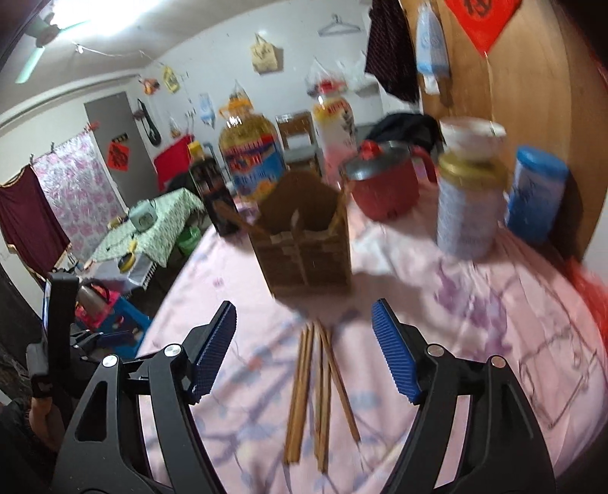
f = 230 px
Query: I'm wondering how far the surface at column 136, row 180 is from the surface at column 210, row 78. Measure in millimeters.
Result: approximately 1542mm
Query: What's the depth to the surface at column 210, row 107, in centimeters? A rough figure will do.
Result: approximately 225cm
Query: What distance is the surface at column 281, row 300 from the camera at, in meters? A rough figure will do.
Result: approximately 0.40m
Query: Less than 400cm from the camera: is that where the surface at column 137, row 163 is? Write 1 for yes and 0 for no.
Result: 1
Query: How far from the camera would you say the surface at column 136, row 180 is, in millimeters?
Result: approximately 2326mm
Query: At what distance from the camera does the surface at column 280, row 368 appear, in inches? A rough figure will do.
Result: approximately 12in
